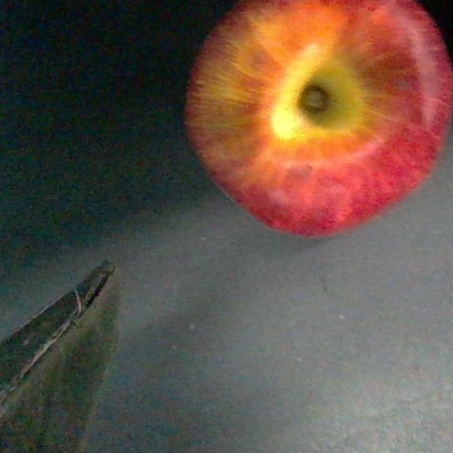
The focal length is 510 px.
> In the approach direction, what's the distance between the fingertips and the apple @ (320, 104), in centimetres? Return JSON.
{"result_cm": 4.6}
